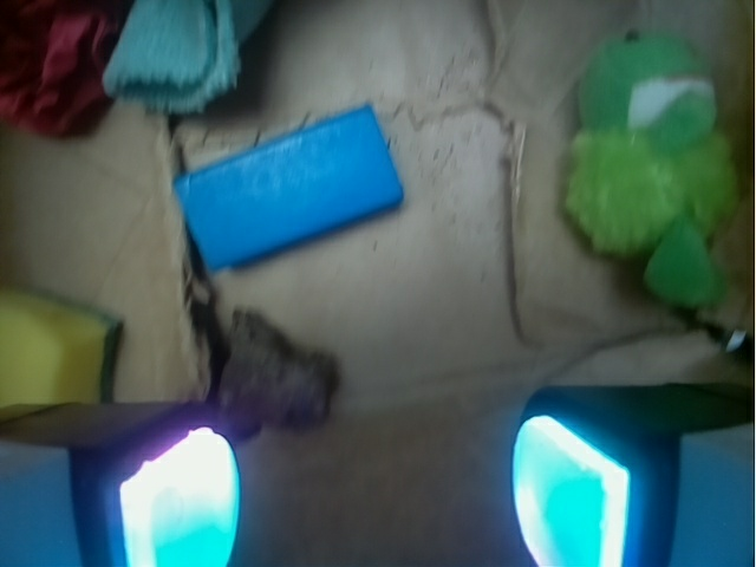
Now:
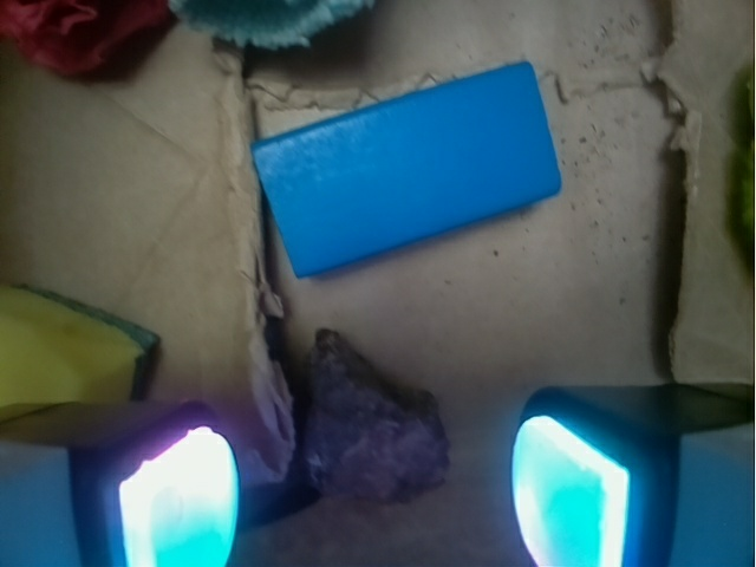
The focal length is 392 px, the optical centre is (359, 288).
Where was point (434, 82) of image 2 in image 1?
[314, 119]
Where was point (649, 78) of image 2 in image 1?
[482, 103]
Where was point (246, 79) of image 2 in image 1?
[172, 131]
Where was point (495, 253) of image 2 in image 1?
[374, 246]
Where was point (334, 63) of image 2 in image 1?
[239, 112]
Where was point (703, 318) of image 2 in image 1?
[543, 288]
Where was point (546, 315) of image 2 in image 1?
[417, 293]
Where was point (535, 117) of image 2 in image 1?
[376, 145]
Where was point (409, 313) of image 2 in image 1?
[310, 297]
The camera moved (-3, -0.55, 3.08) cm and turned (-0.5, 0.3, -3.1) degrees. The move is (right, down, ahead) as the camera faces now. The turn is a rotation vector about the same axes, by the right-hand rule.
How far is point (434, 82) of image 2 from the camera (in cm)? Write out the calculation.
In image 1: (314, 119)
Lens distortion: small
With the camera's turn undone = (314, 119) rotated by (0.5, -0.3, 3.1) degrees = (321, 113)
Shift in x = 321 − 434 = -113 px
Pixels from centre = 321 − 359 = -38 px
Depth = (focal length × move right − pixels from centre × move ahead) ÷ shift = (392 × (-3) − (-38) × 3.08) ÷ (-113) = (-1176 − (-117.04)) ÷ (-113) = -1058.96 ÷ (-113) = 9.4 cm
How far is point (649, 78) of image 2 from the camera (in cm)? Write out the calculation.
In image 1: (482, 103)
Lens distortion: too large to triangulate
Depth by eye ≈ 8.9 cm
